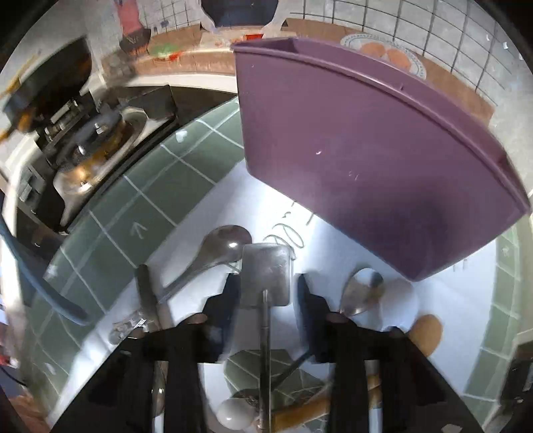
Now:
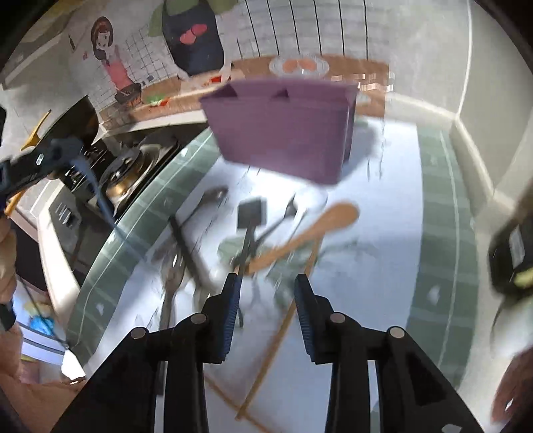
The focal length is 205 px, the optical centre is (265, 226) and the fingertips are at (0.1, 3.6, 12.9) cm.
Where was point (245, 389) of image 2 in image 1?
out of view
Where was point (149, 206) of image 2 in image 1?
[108, 228]
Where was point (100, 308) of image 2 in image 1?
[50, 368]
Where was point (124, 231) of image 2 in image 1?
[70, 264]
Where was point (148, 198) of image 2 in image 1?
[111, 211]
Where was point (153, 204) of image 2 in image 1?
[115, 227]
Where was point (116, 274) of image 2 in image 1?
[61, 334]
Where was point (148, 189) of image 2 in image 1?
[114, 191]
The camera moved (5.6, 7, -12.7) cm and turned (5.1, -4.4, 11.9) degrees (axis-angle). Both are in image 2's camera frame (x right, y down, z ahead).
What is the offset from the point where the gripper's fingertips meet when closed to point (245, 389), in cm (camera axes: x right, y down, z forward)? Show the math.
In image 1: out of view, so can't triangulate
Depth ≈ 13.5 cm
Right of the camera ≈ -1.7 cm
Down from the camera ≈ 14.1 cm
Offset = (right, down, depth) − fingertips = (-1.7, 14.1, 13.5) − (0.1, 3.6, 12.9) = (-1.8, 10.5, 0.6) cm
Would the fingertips close on that exact spot? no
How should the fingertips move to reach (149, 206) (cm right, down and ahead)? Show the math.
In image 1: (108, 228)
Lens distortion: too large to triangulate
Depth ≈ 26.9 cm
Right of the camera ≈ -17.3 cm
Down from the camera ≈ -3.0 cm
Offset = (right, down, depth) − fingertips = (-17.3, -3.0, 26.9) − (0.1, 3.6, 12.9) = (-17.4, -6.6, 14.0) cm
Would the fingertips close on that exact spot? no
